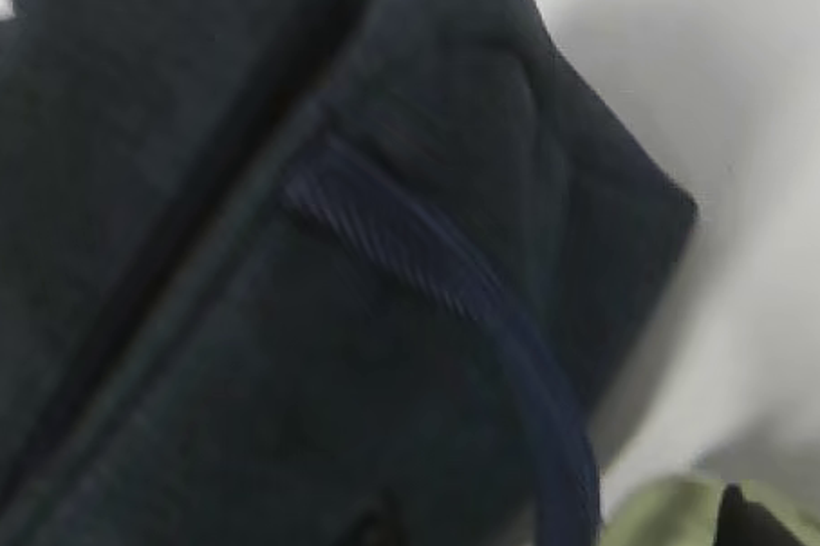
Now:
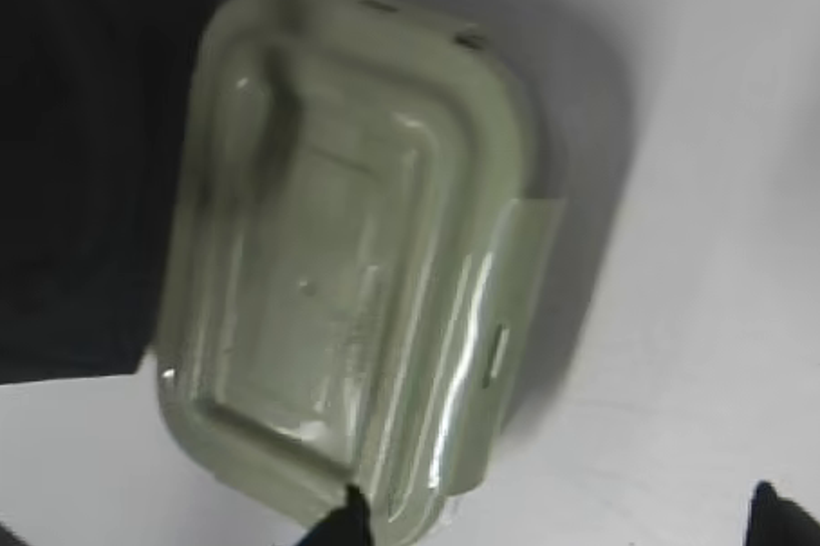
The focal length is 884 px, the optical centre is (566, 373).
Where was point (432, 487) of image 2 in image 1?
out of view
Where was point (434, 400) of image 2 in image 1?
out of view
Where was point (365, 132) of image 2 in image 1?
out of view
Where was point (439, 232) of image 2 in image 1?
out of view
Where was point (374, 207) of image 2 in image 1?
out of view
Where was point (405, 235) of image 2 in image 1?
out of view
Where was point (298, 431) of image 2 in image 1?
out of view
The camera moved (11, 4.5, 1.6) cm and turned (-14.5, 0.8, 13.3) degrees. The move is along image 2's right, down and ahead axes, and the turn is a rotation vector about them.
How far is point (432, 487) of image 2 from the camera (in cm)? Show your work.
In image 1: out of view, so can't triangulate
Depth ≈ 23.6 cm
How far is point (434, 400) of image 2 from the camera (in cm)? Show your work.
In image 1: out of view, so can't triangulate
Depth ≈ 22.9 cm
